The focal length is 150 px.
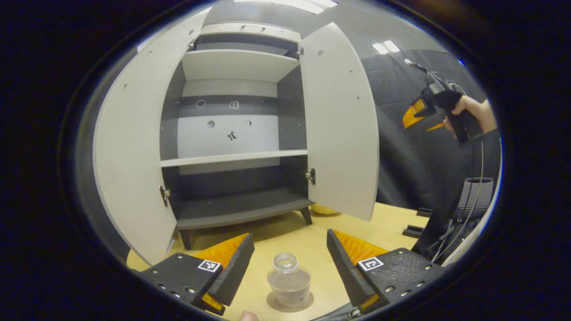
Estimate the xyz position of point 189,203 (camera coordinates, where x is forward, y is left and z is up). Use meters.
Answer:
(0.477, 0.406, -0.196)

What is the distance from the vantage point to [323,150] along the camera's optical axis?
0.442 meters

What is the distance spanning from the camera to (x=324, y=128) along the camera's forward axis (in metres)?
0.424

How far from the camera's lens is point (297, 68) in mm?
510

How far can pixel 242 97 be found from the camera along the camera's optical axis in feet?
2.103

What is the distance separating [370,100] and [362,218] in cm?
34.1

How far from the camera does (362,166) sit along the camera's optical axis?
31.8 cm

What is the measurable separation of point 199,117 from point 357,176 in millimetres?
695

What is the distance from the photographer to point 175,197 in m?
0.396

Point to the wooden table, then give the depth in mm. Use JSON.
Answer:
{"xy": [290, 236], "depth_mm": 474}

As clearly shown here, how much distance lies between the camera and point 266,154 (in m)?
0.437

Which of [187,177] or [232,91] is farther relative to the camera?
[232,91]

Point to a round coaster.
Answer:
(273, 300)

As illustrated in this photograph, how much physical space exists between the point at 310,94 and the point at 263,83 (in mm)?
382

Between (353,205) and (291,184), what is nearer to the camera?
(353,205)

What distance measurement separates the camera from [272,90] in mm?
714

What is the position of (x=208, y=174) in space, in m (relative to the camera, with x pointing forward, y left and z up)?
(0.584, 0.358, -0.058)

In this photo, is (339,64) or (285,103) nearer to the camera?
(339,64)

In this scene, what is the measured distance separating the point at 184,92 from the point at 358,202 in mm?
877
